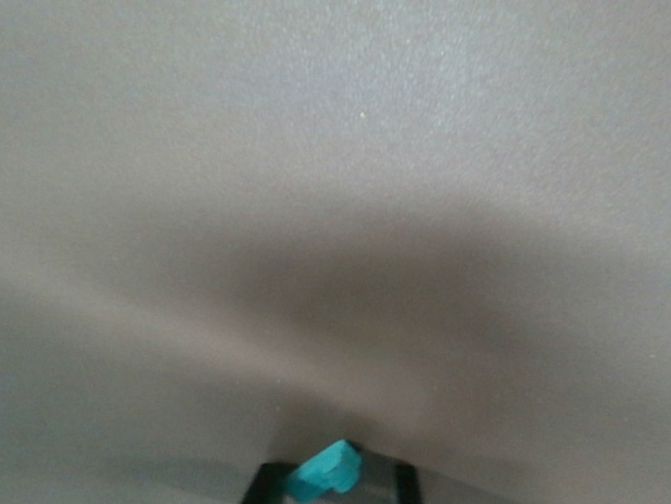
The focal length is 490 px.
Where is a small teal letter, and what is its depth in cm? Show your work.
Pixel: (324, 474)
Edges: (293, 498), (362, 453)
Apparent span = sqrt((362 - 293)^2 + (498 - 453)^2) = 82 px
Actual span: about 2.5 cm
Depth = focal length * actual span / apparent span = 490 * 2.5 / 82 = 14.9 cm
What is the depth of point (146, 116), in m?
0.131
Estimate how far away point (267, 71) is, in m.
0.126
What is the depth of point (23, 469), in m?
0.163
